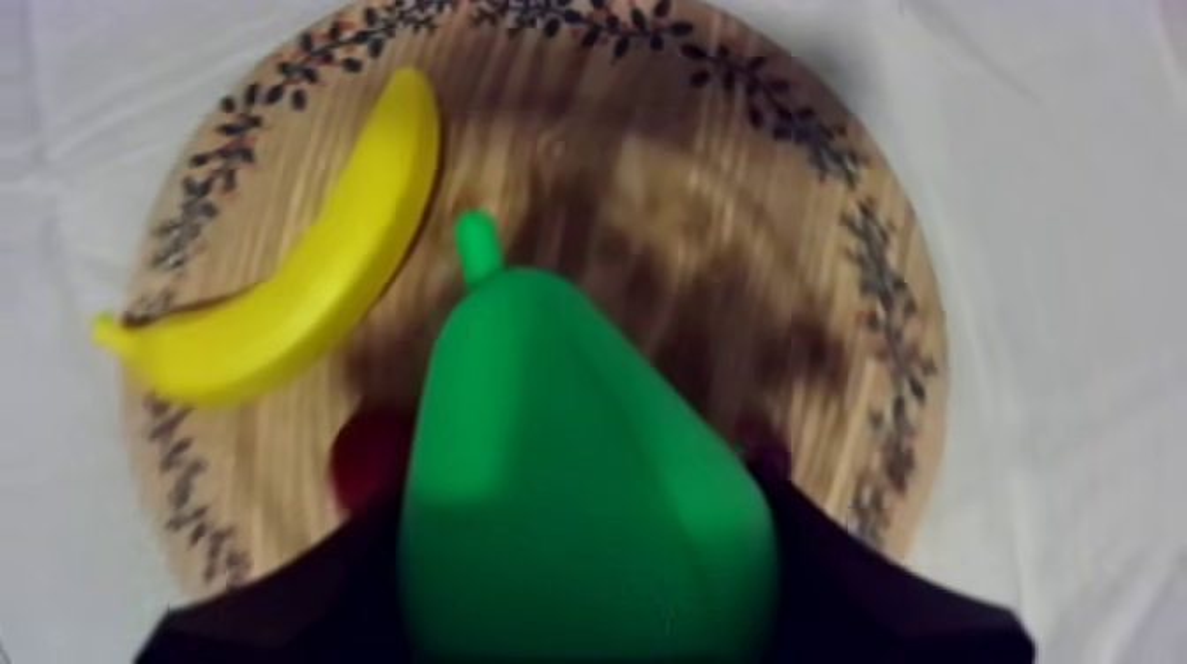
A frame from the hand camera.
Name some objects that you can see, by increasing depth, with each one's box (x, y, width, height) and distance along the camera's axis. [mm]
yellow toy banana: [92, 69, 348, 337], 188 mm
red toy fruit: [329, 406, 86, 108], 191 mm
round wooden board: [125, 0, 822, 597], 225 mm

